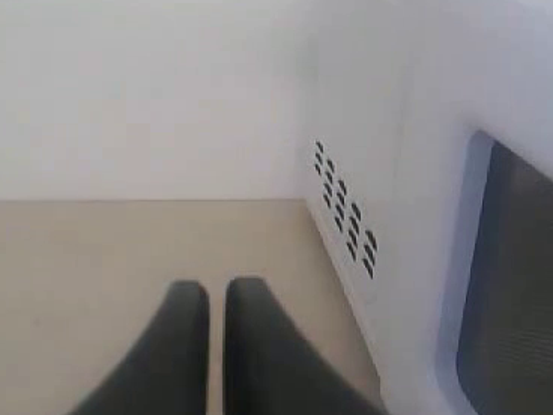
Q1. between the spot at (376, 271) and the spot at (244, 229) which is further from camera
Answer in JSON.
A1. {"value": "spot at (244, 229)"}

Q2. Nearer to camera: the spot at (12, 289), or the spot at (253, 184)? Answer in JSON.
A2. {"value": "spot at (12, 289)"}

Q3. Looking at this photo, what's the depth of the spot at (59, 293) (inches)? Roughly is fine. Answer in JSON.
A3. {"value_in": 21}

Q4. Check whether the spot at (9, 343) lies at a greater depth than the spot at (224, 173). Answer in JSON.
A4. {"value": false}

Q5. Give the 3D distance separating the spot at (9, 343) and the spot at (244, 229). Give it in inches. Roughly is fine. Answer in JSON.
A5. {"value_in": 9}

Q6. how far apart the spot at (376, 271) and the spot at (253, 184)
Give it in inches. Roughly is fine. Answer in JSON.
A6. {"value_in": 8}

